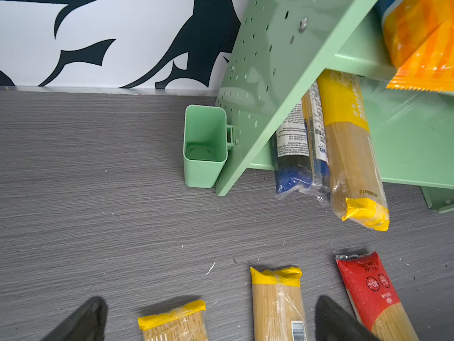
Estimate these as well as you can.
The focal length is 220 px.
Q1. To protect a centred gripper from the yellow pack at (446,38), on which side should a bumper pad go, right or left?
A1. right

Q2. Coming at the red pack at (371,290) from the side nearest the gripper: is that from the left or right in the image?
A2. left

